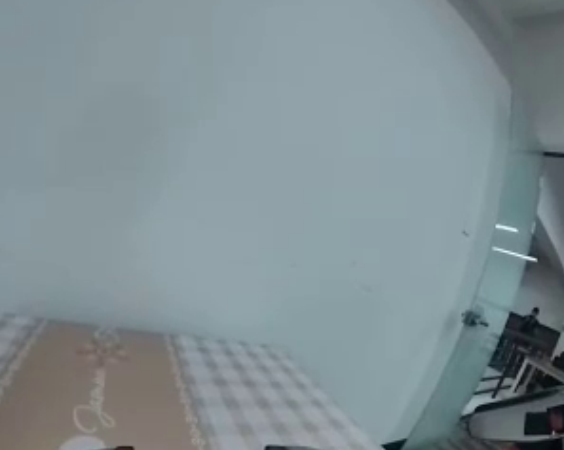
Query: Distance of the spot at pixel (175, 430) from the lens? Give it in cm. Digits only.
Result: 32.4
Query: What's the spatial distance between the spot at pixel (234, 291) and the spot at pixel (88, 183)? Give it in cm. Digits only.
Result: 50.2
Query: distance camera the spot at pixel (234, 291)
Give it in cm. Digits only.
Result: 82.8
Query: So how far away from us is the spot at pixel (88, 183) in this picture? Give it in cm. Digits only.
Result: 61.3
